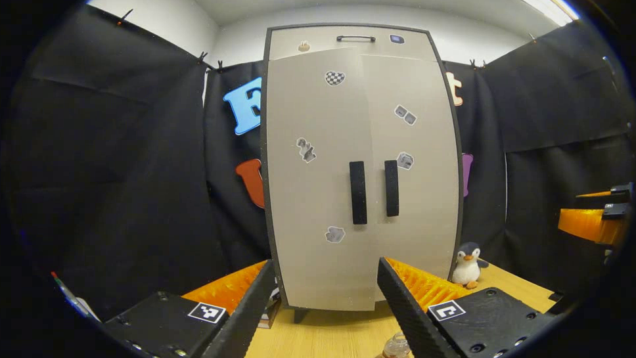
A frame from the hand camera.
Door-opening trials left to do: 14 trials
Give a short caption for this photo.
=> Gripper facing a closed cabinet
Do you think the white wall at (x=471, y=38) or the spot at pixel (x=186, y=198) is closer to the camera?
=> the spot at pixel (x=186, y=198)
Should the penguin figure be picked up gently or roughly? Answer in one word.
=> Gently
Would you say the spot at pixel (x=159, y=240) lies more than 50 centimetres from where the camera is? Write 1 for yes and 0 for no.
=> 1
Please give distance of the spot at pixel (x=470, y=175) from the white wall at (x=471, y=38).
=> 168.4 centimetres
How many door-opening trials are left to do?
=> There are 14 trials left to do.
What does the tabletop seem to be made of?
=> It seems to be made of light-coloured wood.
